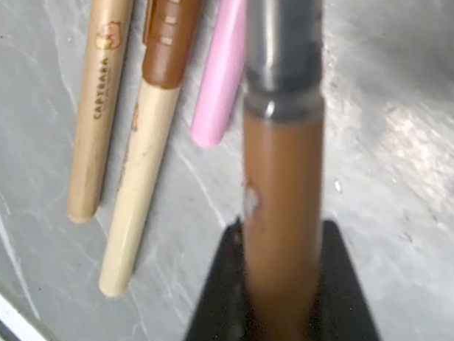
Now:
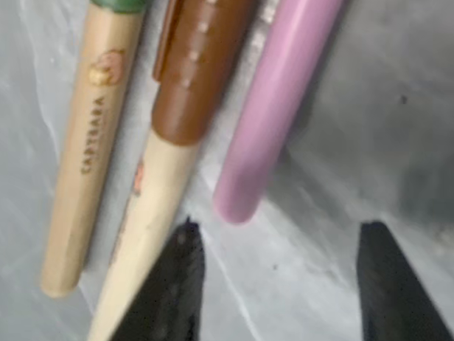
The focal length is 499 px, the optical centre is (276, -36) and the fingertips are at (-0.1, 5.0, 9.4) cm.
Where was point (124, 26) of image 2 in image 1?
[119, 4]
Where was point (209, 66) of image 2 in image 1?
[181, 27]
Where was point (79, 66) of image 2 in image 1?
[89, 39]
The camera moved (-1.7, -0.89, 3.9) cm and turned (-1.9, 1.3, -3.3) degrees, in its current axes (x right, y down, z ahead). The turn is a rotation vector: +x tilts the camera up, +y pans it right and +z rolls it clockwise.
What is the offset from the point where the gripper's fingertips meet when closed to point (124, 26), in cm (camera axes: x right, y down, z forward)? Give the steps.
Same point in image 1: (119, 4)
Lens distortion: small
With the camera's turn undone = (119, 4) rotated by (1.9, -1.3, 3.3) degrees = (105, -22)
Parallax in y = -22 − 26 = -48 px
Pixels from centre = -22 − (-36) = 14 px
Depth = (focal length × move down − pixels from centre × move ahead) ÷ parallax = (499 × (-0.89) − 14 × 3.9) ÷ (-48) = (-444.11 − 54.6) ÷ (-48) = -498.71 ÷ (-48) = 10.4 cm
Right of the camera = (x − centre x) × depth ÷ focal length = (124 − 276) × 10.4 ÷ 499 = -3.2 cm
Down from the camera = (y − centre y) × depth ÷ focal length = (26 − (-36)) × 10.4 ÷ 499 = 1.3 cm
From the fingertips = (right, down, depth) − fingertips = (-3.2, 1.3, 10.4) − (-0.1, 5.0, 9.4) = (-3.1, -3.7, 1.0) cm
Would closing now pinch that exact spot? no
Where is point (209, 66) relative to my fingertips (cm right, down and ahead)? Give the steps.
Same point in image 1: (181, 27)
Lens distortion: small
With the camera's turn undone = (181, 27) rotated by (1.9, -1.3, 3.3) degrees = (167, 5)
Parallax in y = 5 − 66 = -61 px
Pixels from centre = 5 − (-36) = 41 px
Depth = (focal length × move down − pixels from centre × move ahead) ÷ parallax = (499 × (-0.89) − 41 × 3.9) ÷ (-61) = (-444.11 − 159.9) ÷ (-61) = -604.01 ÷ (-61) = 9.9 cm
Right of the camera = (x − centre x) × depth ÷ focal length = (209 − 276) × 9.9 ÷ 499 = -1.3 cm
Down from the camera = (y − centre y) × depth ÷ focal length = (66 − (-36)) × 9.9 ÷ 499 = 2.0 cm
From the fingertips = (right, down, depth) − fingertips = (-1.3, 2.0, 9.9) − (-0.1, 5.0, 9.4) = (-1.2, -3.0, 0.5) cm
Would closing now pinch that exact spot? no
